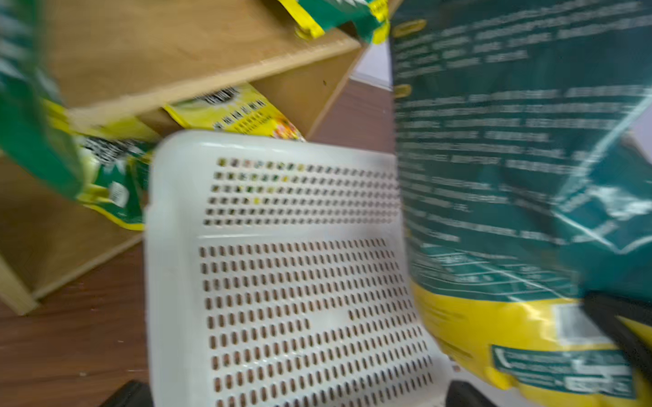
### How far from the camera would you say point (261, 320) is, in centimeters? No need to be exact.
29 cm from the camera.

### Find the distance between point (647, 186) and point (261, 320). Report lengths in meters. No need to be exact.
Looks like 0.28 m.

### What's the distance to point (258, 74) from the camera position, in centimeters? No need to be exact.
About 19 cm from the camera.

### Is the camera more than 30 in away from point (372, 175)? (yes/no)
no

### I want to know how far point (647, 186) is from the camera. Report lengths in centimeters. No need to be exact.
That's 19 cm.

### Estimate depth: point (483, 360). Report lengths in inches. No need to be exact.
That's 10 in.

